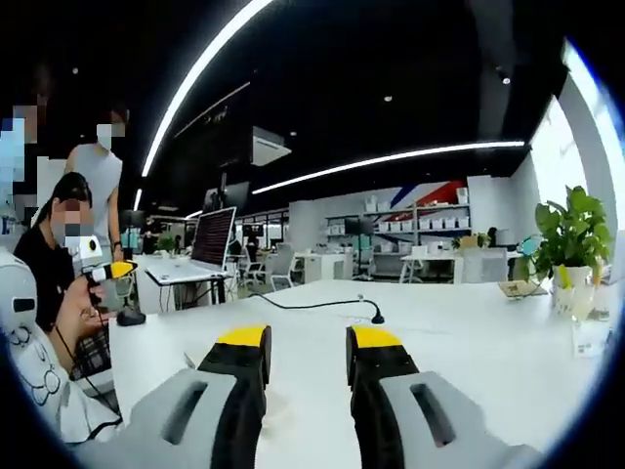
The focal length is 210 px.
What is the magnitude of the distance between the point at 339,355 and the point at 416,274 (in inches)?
144.02

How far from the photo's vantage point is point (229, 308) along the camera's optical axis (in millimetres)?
656

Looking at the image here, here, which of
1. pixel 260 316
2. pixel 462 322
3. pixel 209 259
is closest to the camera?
pixel 462 322

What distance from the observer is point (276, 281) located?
3.18 m

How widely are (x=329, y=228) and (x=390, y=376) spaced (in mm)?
5900

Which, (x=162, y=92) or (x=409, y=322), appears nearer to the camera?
(x=409, y=322)

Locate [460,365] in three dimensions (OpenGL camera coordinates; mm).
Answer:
(262, -229, -230)

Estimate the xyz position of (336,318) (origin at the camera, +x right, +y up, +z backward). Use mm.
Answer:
(80, -252, -581)

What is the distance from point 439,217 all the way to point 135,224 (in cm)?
662.8

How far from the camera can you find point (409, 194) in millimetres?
4768

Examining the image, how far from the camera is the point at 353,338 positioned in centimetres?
9.5

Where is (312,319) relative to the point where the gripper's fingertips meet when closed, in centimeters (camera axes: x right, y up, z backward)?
(-0.5, -19.8, -44.5)

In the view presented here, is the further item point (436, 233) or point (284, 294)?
point (436, 233)

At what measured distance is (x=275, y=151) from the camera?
10.874 feet

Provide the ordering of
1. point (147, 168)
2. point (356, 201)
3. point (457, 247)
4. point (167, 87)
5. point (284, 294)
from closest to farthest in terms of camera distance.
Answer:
point (284, 294) → point (167, 87) → point (457, 247) → point (147, 168) → point (356, 201)

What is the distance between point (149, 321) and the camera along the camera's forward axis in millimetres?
421

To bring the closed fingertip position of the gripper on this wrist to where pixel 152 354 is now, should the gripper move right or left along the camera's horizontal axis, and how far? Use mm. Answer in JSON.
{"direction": "left", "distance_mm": 332}

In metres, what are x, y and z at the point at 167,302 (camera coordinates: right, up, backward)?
(-1.374, -0.658, -1.566)

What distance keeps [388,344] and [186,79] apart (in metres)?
2.26

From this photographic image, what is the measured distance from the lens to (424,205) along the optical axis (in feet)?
14.59

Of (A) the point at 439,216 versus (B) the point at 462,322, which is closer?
(B) the point at 462,322

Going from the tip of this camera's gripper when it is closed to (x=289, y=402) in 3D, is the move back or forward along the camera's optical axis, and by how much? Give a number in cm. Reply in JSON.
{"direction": "forward", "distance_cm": 9.0}

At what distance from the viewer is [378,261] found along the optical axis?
5020 millimetres

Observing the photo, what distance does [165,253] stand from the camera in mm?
2530

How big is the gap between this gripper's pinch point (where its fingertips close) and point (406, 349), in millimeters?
338

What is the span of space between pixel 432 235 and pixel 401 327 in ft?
15.24

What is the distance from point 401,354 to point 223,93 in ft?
9.88
